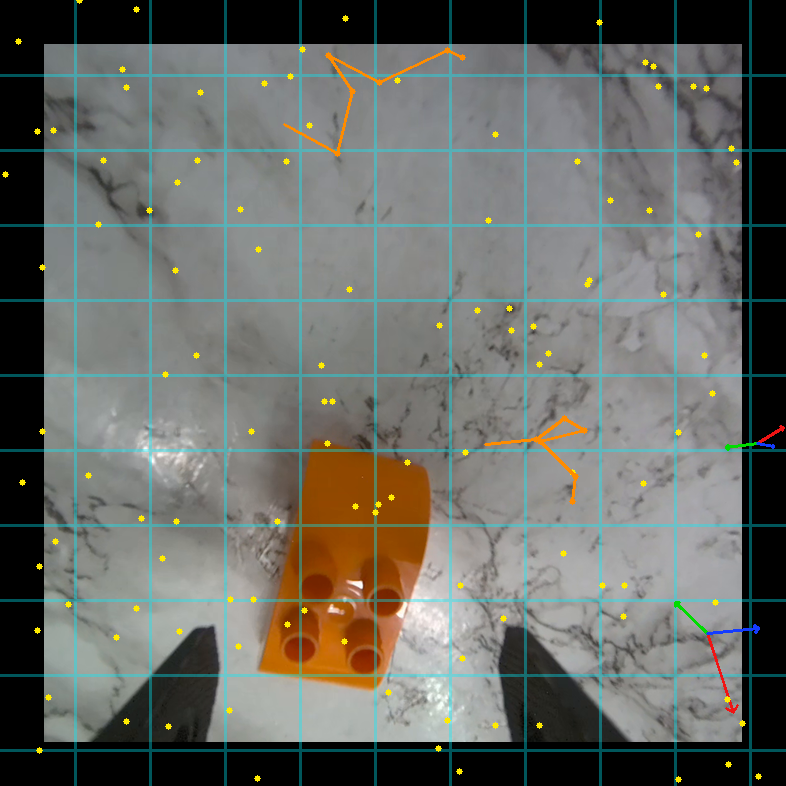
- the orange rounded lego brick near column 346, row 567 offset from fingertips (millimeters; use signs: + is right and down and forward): -1, -16, +7
